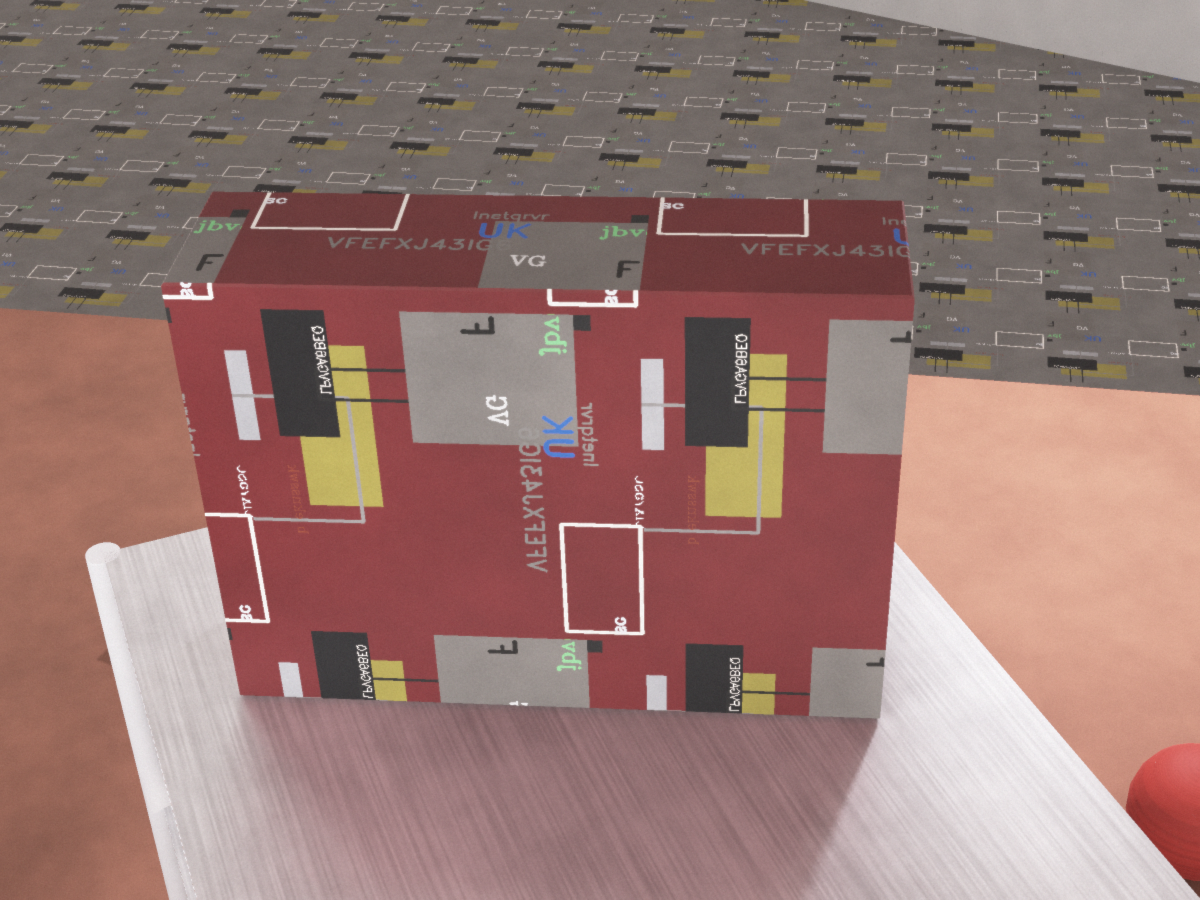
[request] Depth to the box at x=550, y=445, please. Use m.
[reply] 0.59
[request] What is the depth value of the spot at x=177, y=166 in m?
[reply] 3.42
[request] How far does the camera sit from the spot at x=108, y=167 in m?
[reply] 3.42
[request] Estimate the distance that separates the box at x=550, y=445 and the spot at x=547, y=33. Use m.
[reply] 3.41
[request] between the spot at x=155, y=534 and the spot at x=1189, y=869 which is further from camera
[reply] spot at x=155, y=534
